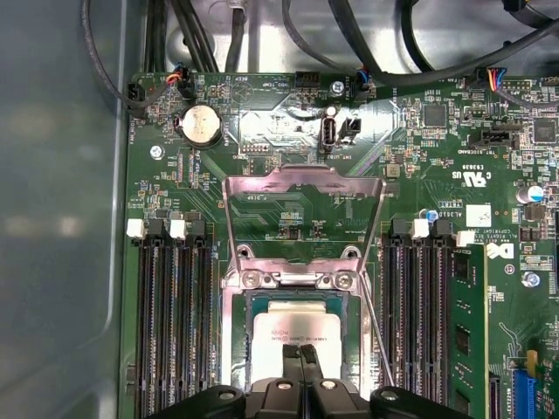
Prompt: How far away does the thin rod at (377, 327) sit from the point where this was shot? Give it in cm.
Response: Maybe 17cm.

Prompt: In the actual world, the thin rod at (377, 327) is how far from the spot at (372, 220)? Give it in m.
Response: 0.05m or so.

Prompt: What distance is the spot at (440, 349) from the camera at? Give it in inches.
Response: I'd estimate 7in.

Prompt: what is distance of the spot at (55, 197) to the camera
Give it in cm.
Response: It's 13cm away.

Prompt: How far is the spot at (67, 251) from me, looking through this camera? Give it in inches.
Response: About 5in from the camera.

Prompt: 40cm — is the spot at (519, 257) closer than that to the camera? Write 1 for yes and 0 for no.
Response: 1

